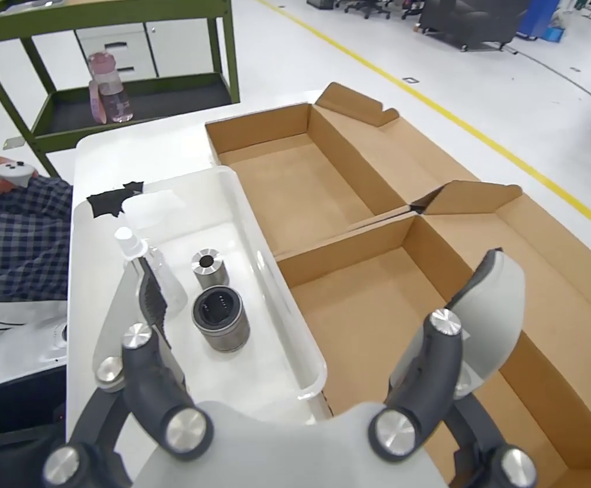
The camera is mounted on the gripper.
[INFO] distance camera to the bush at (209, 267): 0.3 metres
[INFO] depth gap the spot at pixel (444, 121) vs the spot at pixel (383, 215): 1.5 metres
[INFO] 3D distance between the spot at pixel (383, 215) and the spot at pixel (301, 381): 0.2 metres
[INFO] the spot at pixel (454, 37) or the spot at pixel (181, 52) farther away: the spot at pixel (454, 37)
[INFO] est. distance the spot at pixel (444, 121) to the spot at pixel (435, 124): 0.1 metres
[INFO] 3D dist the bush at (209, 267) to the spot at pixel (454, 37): 4.0 metres
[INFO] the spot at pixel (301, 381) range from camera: 0.3 metres
